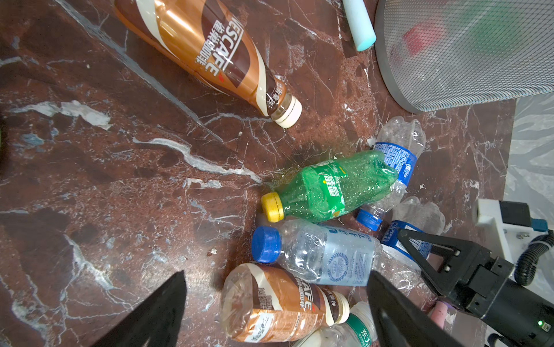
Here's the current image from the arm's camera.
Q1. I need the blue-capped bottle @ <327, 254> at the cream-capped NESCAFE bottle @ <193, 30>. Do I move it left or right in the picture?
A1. Left

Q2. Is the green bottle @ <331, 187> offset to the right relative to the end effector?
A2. Yes

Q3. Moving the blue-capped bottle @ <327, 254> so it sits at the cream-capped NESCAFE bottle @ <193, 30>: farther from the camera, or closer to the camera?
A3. Closer

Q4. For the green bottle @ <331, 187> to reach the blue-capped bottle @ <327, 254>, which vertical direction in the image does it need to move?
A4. Down

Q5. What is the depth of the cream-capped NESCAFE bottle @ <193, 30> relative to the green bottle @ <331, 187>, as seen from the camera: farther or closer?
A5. Closer

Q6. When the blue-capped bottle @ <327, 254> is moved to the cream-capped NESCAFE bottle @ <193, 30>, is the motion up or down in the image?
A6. Up

